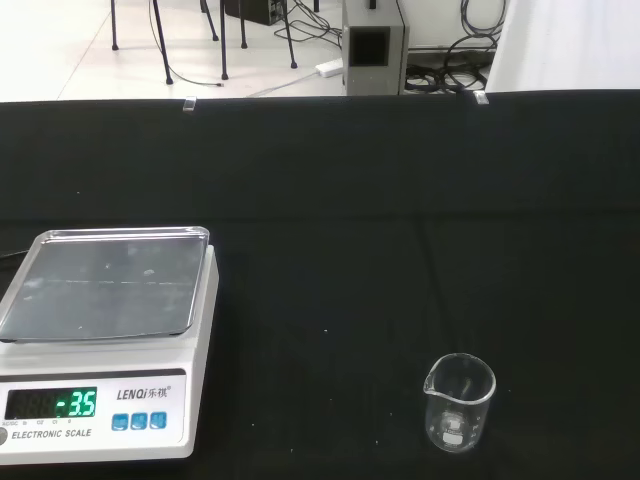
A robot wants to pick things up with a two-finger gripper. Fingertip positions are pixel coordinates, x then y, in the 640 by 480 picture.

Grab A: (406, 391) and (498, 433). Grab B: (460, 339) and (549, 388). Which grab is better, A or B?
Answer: A

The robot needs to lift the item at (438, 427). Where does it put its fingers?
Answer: [[413, 383], [502, 410]]

